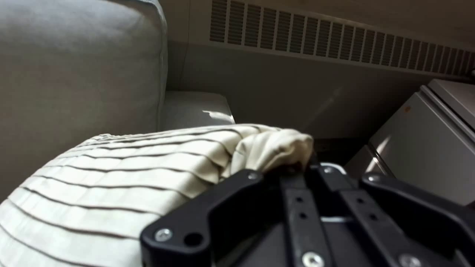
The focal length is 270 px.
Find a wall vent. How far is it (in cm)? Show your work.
Pixel: (297, 33)
Edges: (339, 59), (345, 24)
Size in the image = sqrt((345 - 339)**2 + (59 - 24)**2) = 36 px
Physical size ~ 11.0 cm
Distance = focal length * physical size / size in the image = 270 * 11.0 / 36 = 82.5 cm
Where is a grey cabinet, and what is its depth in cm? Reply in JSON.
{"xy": [426, 141], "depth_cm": 95.1}
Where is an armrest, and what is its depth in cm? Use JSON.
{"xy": [196, 105], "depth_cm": 75.3}
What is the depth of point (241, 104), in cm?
93.6
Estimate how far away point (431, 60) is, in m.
1.110
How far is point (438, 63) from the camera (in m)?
1.136
